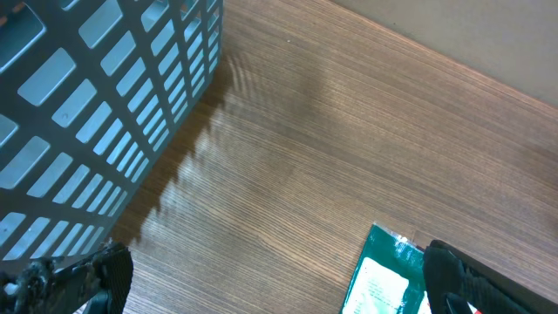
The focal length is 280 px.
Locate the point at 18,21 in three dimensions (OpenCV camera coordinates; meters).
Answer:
(-0.344, -0.179, 0.369)

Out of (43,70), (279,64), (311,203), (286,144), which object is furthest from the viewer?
(279,64)

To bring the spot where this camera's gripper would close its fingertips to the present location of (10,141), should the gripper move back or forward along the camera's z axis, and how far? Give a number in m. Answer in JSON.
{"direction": "forward", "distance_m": 0.024}

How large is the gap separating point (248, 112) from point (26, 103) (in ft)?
0.853

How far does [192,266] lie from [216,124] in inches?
6.63

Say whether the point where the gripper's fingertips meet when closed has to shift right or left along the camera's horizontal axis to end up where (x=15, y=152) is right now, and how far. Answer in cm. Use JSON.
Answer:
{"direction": "left", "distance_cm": 11.6}

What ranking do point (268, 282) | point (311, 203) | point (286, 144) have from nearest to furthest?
point (268, 282) → point (311, 203) → point (286, 144)

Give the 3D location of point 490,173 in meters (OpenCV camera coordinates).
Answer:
(0.284, 0.021, 0.379)

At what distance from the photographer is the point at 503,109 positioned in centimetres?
41.9

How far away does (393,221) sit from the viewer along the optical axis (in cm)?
34.0

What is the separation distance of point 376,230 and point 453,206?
11.2 cm

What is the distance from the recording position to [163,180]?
32.5 centimetres

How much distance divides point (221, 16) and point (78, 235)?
0.230 m

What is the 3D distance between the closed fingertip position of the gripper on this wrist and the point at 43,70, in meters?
0.125

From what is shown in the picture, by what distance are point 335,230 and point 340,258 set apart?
0.101ft

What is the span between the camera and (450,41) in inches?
16.82

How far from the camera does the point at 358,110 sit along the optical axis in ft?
1.277

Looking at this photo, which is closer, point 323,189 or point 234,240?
point 234,240

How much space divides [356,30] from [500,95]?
241 millimetres

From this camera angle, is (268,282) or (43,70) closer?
(43,70)

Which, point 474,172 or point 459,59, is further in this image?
point 459,59

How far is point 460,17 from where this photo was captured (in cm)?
39.2

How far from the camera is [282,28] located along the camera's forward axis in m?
0.423

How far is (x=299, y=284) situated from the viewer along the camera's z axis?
30.3 cm

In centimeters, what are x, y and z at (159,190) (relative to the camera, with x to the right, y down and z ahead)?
(-13.7, 3.7, 32.1)

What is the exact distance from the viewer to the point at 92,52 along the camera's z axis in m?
0.142

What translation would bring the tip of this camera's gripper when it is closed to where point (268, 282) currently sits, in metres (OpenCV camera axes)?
(-0.011, 0.099, 0.206)
